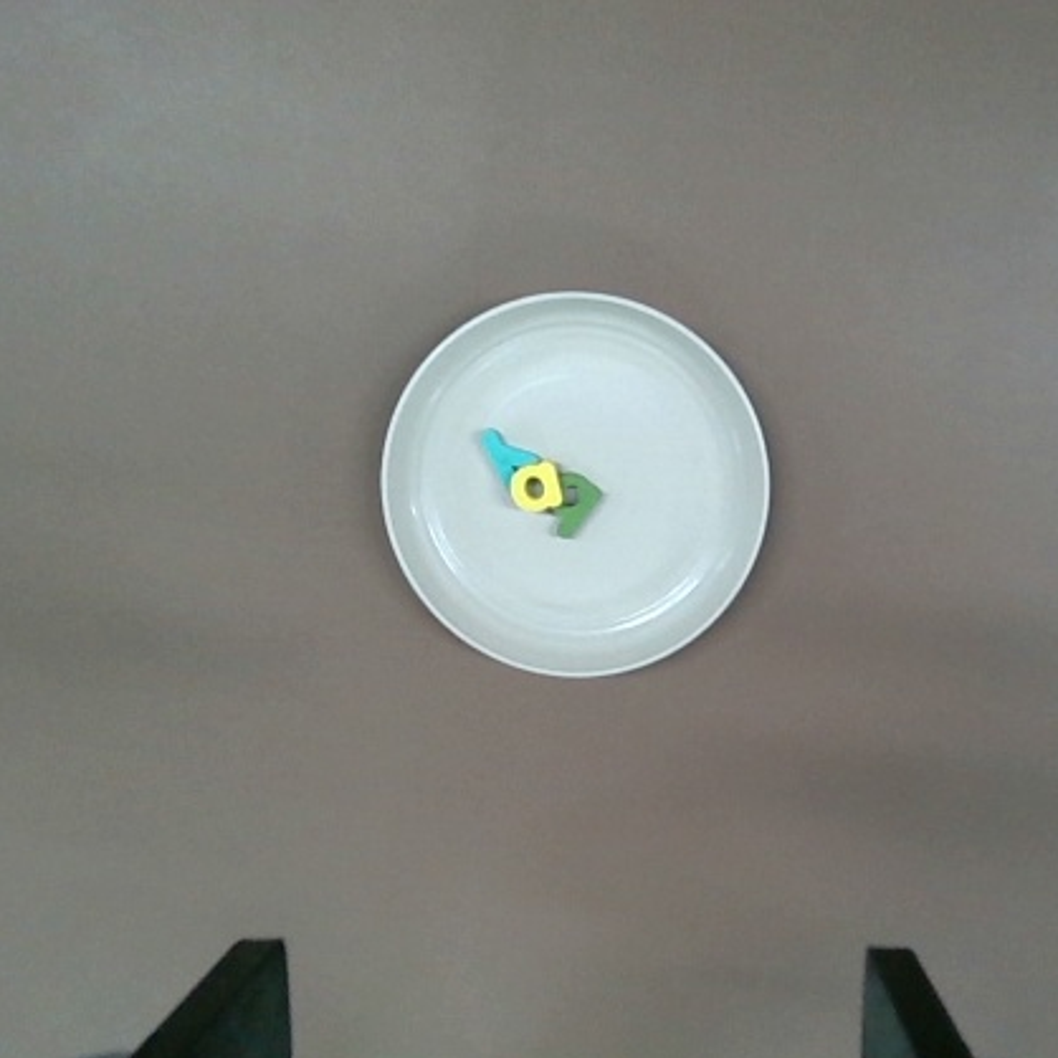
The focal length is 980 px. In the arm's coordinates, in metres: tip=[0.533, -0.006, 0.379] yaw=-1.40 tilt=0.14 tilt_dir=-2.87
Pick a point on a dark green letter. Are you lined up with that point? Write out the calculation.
Dark green letter: pixel (583, 515)
Going straight down, the gripper lands at: (611, 548)
Offset right in the image ≈ -0.014 m
Offset up in the image ≈ 0.020 m
Image right, in the arm's axes = (cos(yaw), sin(yaw)) = (cos(-1.40), sin(-1.40)) = (0.170, -0.985)
Image up, in the arm's axes = (-sin(yaw), cos(yaw)) = (0.985, 0.170)
Move = offset right × image right + offset up × image up = -0.014 × (0.170, -0.985) + 0.020 × (0.985, 0.170) = (0.017, 0.017) m
New position = tip + move = (0.533, -0.006) + (0.017, 0.017) = (0.550, 0.011) m
Length of the move = √(0.017² + 0.017²) = 0.024 m
Lined up (within 0.02 m)? 0.024 ≥ 0.02, so no
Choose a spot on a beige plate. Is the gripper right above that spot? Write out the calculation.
Beige plate: pixel (656, 408)
Going straight down, the gripper lands at: (611, 548)
Offset right in the image ≈ 0.025 m
Offset up in the image ≈ 0.074 m
Image right, in the arm's axes = (cos(yaw), sin(yaw)) = (cos(-1.40), sin(-1.40)) = (0.170, -0.985)
Image up, in the arm's axes = (-sin(yaw), cos(yaw)) = (0.985, 0.170)
Move = offset right × image right + offset up × image up = 0.025 × (0.170, -0.985) + 0.074 × (0.985, 0.170) = (0.077, -0.012) m
New position = tip + move = (0.533, -0.006) + (0.077, -0.012) = (0.610, -0.018) m
Length of the move = √(0.077² + (-0.012)²) = 0.078 m
Lined up (within 0.02 m)? 0.078 ≥ 0.02, so no
